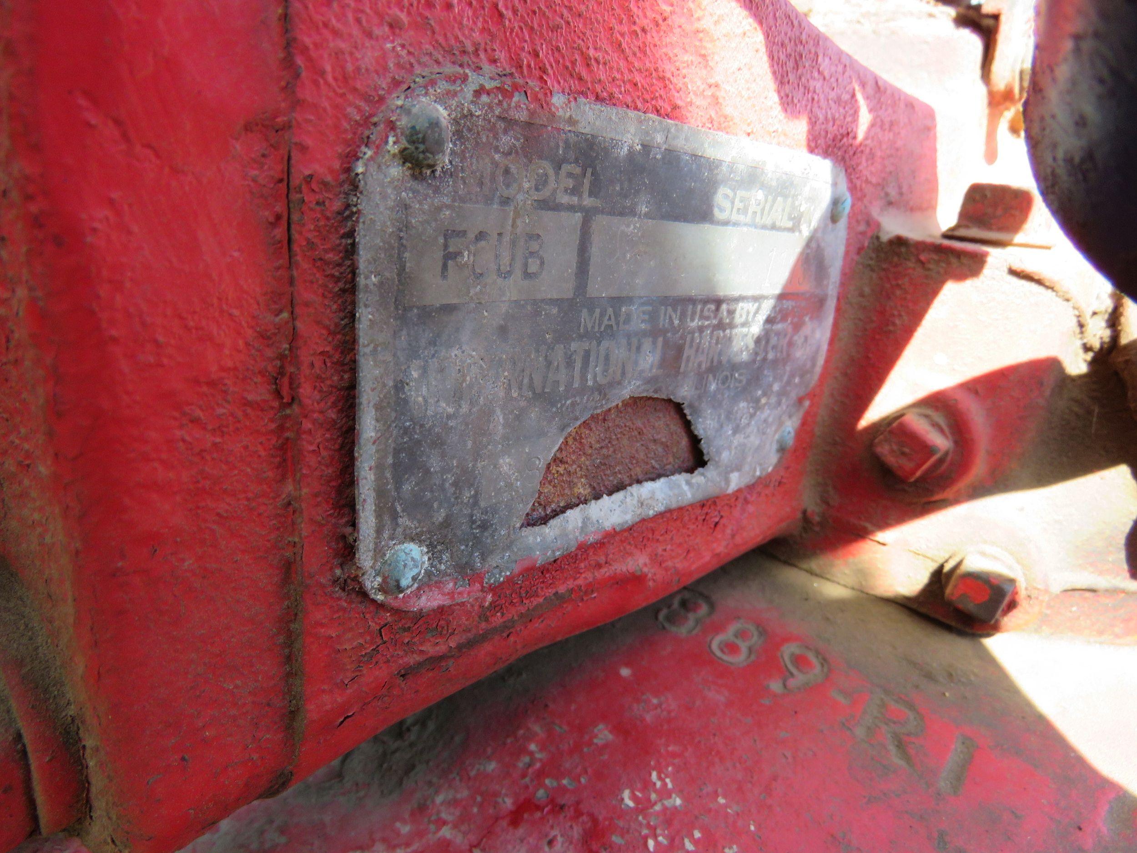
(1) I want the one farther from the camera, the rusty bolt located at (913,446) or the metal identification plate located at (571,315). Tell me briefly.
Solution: The rusty bolt is deeper.
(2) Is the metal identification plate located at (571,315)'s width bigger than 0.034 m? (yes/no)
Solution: Yes.
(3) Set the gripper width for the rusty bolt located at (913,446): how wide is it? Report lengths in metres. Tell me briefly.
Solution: roughly 0.014 m
